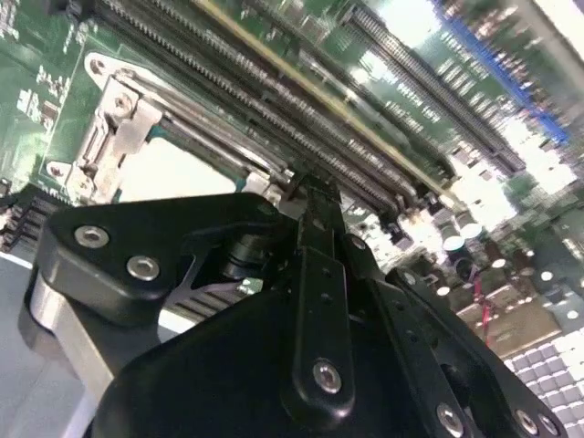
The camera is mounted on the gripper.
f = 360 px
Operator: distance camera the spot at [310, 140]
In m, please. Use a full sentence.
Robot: In camera coordinates, the spot at [310, 140] has a depth of 0.144 metres.
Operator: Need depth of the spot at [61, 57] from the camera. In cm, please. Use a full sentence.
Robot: In camera coordinates, the spot at [61, 57] has a depth of 13.0 centimetres.
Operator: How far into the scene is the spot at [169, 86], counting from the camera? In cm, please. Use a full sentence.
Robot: From where the picture was taken, the spot at [169, 86] is about 13.2 centimetres away.
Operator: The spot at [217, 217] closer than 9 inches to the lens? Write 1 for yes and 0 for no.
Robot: 1
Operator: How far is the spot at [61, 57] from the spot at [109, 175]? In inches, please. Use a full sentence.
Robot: The actual distance between the spot at [61, 57] and the spot at [109, 175] is close to 1.8 inches.
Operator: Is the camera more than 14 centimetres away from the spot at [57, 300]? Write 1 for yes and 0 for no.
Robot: 0
